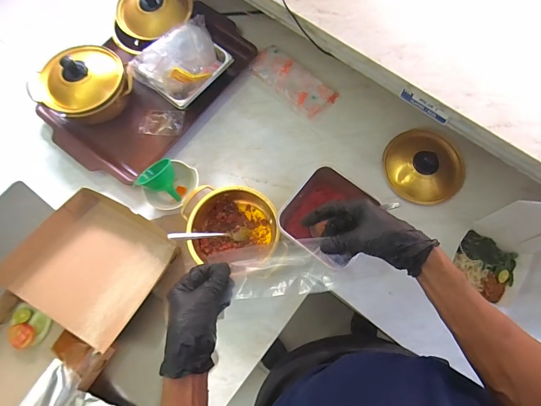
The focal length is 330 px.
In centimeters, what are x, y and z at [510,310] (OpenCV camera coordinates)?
(47.3, 21.1, 61.1)

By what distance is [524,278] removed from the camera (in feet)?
2.038

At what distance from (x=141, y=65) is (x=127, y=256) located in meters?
0.391

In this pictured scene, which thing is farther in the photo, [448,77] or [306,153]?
[306,153]

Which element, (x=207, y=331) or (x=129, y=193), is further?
(x=129, y=193)

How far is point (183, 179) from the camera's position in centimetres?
74.3

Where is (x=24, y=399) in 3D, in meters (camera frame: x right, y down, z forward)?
(-0.445, 0.358, 0.643)

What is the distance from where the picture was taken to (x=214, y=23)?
815mm

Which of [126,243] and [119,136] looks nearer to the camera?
[126,243]

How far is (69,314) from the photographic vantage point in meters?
0.655

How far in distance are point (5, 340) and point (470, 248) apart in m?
0.918

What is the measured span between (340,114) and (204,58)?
336mm

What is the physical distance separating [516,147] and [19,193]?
3.185 feet

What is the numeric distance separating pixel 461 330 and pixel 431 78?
399 millimetres

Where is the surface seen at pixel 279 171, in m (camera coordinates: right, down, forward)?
(0.021, -0.071, 0.736)

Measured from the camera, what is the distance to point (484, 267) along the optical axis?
0.614 metres

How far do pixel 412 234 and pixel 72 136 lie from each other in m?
0.764

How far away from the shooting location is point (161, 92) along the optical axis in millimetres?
741

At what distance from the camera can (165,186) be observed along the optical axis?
0.703m

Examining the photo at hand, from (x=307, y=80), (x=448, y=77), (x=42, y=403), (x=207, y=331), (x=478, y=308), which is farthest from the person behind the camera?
(x=307, y=80)

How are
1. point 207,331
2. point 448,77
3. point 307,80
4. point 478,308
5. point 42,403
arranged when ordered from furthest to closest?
point 307,80 > point 42,403 > point 448,77 > point 207,331 > point 478,308

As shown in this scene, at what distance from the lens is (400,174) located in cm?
70.5

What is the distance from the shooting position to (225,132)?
0.775m
